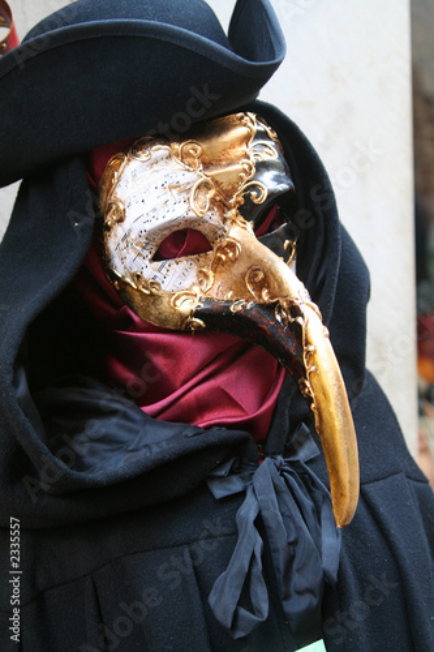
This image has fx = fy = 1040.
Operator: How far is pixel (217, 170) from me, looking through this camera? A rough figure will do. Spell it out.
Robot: seven hundred seventy-one millimetres
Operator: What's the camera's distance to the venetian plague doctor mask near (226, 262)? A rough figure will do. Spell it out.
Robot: seven hundred sixty-nine millimetres
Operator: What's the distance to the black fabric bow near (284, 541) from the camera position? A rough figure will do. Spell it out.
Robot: seven hundred thirty-three millimetres
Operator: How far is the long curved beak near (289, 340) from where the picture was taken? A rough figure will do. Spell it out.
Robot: seven hundred thirty-seven millimetres
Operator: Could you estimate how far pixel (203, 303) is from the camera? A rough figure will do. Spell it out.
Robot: seven hundred sixty-five millimetres
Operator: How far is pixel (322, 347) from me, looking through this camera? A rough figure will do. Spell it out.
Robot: seven hundred eighteen millimetres
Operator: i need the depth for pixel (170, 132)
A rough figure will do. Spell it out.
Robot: seven hundred sixty-six millimetres
